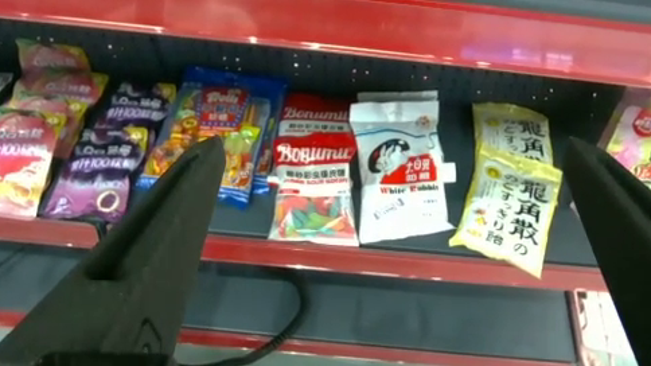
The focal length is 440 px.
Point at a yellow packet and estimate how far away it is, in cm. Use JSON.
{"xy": [514, 187], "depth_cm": 68.3}
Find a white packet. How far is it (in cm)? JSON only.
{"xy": [400, 167], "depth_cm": 66.0}
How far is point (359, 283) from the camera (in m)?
1.007
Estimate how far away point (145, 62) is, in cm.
74.7
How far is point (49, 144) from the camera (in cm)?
65.1
